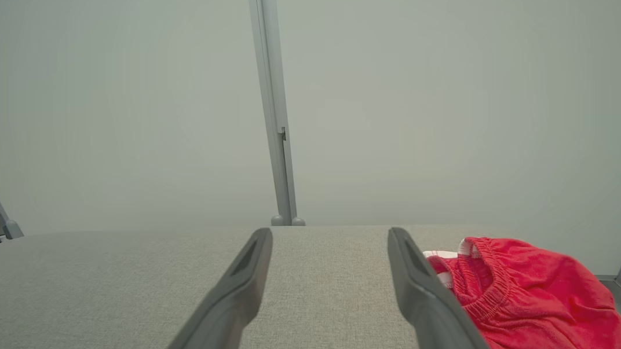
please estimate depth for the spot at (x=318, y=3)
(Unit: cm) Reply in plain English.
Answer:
The camera sees the spot at (x=318, y=3) at a depth of 67.6 cm.
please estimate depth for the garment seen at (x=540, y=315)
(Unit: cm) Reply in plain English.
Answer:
The camera sees the garment seen at (x=540, y=315) at a depth of 22.1 cm.
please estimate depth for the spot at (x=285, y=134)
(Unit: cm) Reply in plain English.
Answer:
The camera sees the spot at (x=285, y=134) at a depth of 78.0 cm.
